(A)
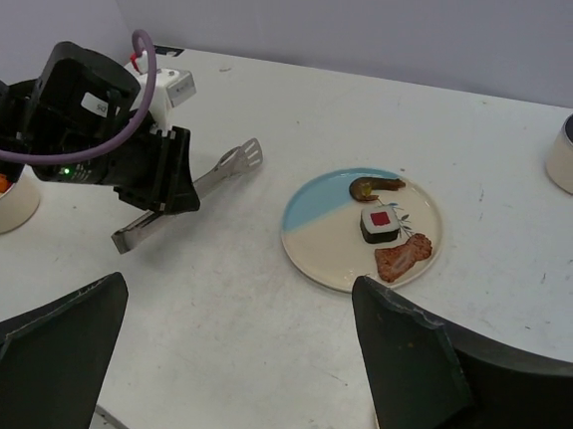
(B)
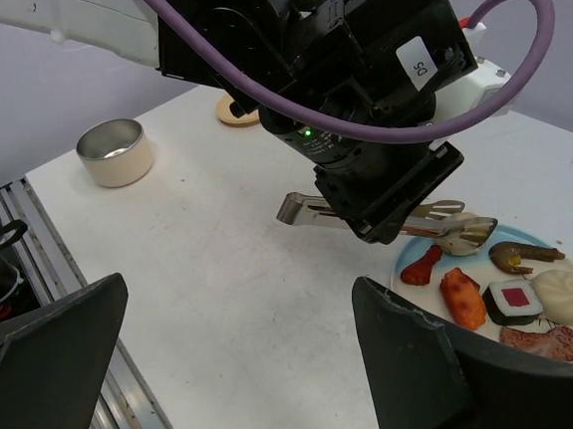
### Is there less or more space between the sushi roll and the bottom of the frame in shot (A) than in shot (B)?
more

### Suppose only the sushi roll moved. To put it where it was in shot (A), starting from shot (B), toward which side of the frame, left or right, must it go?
left

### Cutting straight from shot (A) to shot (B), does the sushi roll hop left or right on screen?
right

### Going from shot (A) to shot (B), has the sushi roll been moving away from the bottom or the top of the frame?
the top

